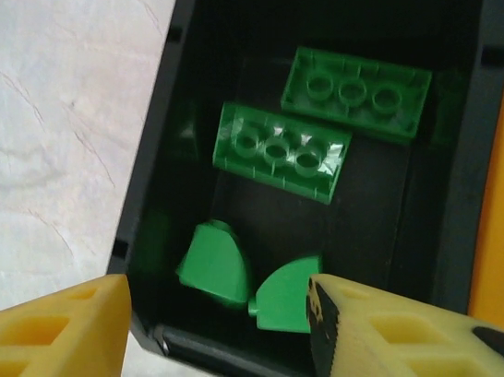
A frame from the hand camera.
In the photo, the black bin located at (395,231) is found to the right of the gripper.
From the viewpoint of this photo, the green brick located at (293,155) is 181mm away.
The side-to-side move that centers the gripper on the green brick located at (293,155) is 39mm right.
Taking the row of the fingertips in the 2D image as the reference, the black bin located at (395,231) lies above it.
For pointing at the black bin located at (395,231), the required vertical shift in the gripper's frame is down.
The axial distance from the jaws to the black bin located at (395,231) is 78mm.
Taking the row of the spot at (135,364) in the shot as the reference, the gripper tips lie above it.
